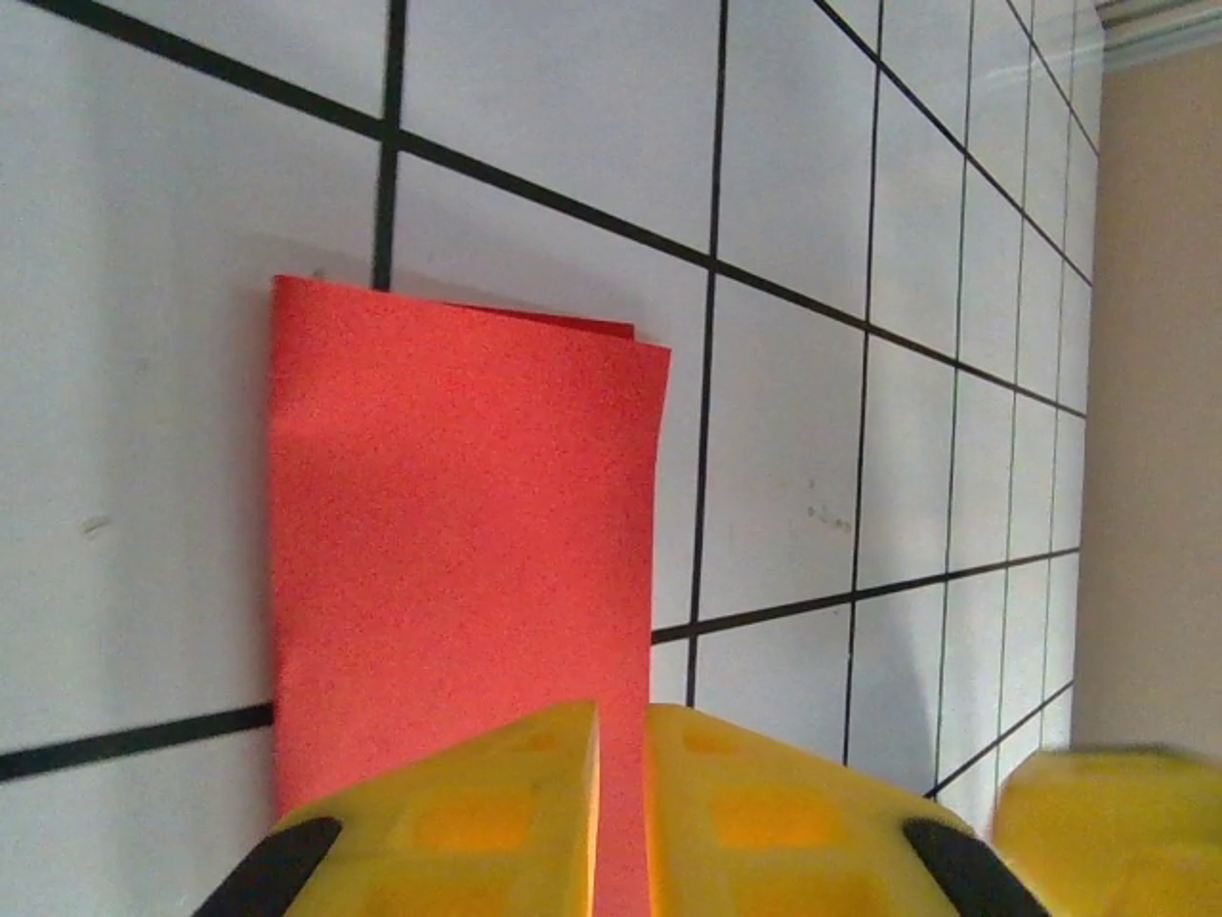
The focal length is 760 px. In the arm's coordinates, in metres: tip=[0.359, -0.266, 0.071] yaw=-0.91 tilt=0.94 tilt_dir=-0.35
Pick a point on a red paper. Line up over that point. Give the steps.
Red paper: pixel (464, 453)
Where the gripper would land: (360, 653)
Gap right in the picture ≈ 0.022 m
Gap up in the picture ≈ 0.035 m
Picture right, in the arm's axes = (cos(yaw), sin(yaw)) = (cos(-0.91), sin(-0.91)) = (0.614, -0.790)
Picture up, in the arm's axes = (-sin(yaw), cos(yaw)) = (0.790, 0.614)
Move = gap right × picture right + gap up × picture up = 0.022 × (0.614, -0.790) + 0.035 × (0.790, 0.614) = (0.041, 0.004) m
Target = tip + move = (0.359, -0.266) + (0.041, 0.004) = (0.400, -0.262) m
Distance to move = √(0.041² + 0.004²) = 0.041 m
Lined up before moving (within 0.02 m)? 0.041 ≥ 0.02, so no
